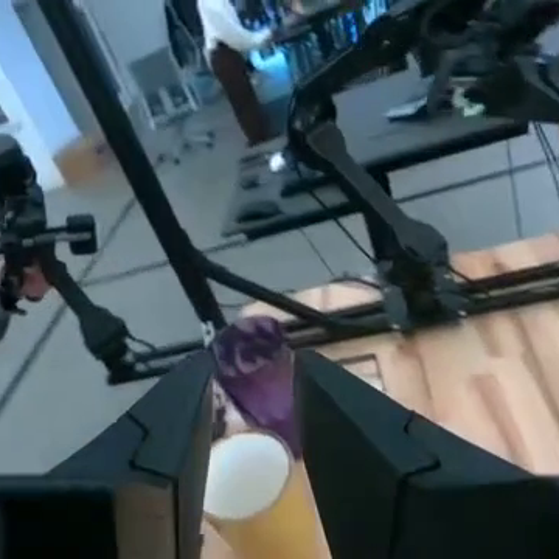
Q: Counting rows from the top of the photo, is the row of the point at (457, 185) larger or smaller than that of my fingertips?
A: Smaller.
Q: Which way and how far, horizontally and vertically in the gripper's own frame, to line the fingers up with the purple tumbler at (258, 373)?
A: 3.5 cm right, 21.1 cm down.
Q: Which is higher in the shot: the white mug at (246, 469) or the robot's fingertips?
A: The robot's fingertips.
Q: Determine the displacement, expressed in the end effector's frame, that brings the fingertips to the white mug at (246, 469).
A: 1.7 cm right, 25.0 cm down, 25.6 cm forward.
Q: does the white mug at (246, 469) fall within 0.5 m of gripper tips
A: Yes
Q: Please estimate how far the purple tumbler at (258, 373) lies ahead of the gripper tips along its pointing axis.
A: 35.4 cm forward.
